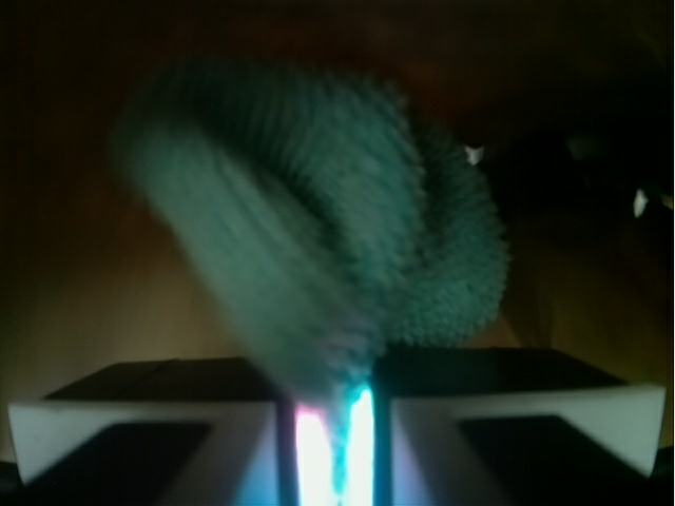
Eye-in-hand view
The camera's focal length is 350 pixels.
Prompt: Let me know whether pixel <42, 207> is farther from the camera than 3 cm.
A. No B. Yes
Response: B

